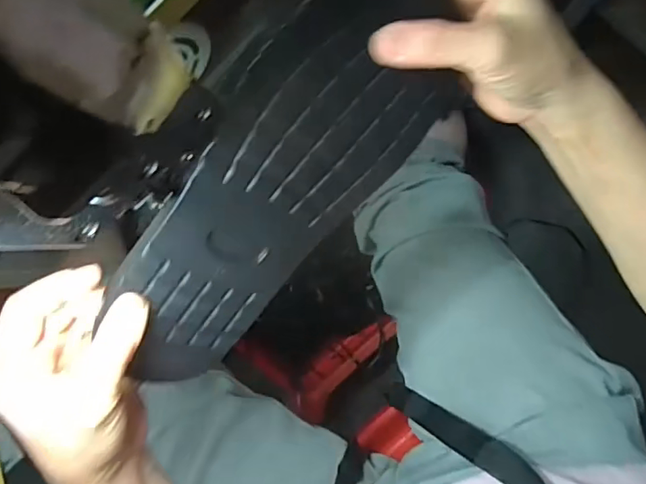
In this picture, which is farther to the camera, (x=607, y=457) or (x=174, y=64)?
(x=607, y=457)

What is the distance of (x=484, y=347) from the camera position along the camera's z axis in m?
0.52

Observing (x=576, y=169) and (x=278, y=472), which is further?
(x=278, y=472)

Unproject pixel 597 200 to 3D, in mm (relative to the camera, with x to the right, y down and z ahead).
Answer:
(166, -26, 322)

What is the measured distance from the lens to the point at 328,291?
91.1cm

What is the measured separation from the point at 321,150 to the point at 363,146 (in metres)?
0.03

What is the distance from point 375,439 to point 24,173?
1.941 feet

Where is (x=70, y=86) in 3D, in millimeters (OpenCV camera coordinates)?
(-52, -32, 105)

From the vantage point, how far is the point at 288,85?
247mm

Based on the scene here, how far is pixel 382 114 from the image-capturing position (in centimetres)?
27.8

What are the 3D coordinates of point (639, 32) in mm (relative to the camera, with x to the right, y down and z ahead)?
(426, -285, 690)

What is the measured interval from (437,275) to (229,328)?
1.000 feet

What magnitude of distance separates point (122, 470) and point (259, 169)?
0.619 ft

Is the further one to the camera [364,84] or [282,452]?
[282,452]

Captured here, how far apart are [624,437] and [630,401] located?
0.156 feet

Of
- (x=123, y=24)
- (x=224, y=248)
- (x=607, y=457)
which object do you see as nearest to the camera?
(x=123, y=24)

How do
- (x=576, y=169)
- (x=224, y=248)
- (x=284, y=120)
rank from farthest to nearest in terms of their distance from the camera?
(x=576, y=169) > (x=224, y=248) > (x=284, y=120)

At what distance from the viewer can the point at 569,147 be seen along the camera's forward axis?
299 mm

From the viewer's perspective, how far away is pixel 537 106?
282 mm

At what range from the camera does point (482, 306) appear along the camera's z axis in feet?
1.72

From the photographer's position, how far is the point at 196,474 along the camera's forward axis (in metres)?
0.50

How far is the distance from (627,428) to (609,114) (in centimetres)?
31.0

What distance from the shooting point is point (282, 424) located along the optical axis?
55.7 cm
